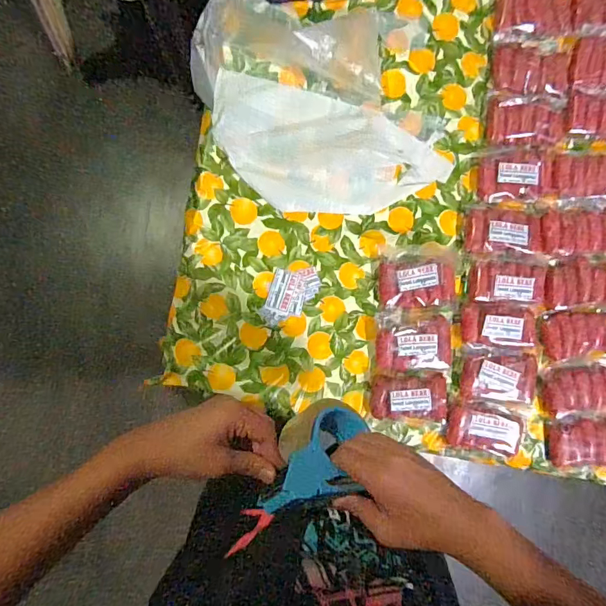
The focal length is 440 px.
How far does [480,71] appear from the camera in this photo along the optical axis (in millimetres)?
779

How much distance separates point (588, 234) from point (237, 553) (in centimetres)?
75.9

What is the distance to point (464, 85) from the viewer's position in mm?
781

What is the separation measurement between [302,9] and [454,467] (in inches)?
52.31

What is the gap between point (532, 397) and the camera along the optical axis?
2.550ft

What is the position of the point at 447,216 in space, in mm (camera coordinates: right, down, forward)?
(257, -154, 786)

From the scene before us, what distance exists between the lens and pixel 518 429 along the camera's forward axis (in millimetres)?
766

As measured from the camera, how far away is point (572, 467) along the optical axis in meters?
0.780

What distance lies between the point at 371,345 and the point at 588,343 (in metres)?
0.375

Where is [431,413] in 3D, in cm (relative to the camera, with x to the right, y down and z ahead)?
(21.9, 18.9, 75.8)

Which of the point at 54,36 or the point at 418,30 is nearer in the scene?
the point at 418,30

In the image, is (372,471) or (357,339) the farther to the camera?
(357,339)

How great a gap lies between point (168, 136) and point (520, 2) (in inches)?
41.03

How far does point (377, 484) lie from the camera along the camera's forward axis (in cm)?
42.6

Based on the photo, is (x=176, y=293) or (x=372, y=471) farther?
(x=176, y=293)

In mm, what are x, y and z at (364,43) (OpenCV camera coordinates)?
(99, -421, 720)

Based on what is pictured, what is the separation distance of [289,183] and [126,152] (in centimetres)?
87.0

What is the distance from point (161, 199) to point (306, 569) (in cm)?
125.5

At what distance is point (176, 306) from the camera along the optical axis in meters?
0.750

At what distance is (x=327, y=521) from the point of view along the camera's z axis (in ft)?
1.682

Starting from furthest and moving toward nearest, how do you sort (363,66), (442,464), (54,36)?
(442,464), (54,36), (363,66)

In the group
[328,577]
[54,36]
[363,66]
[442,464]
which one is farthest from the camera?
[442,464]

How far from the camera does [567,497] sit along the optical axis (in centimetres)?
146.1
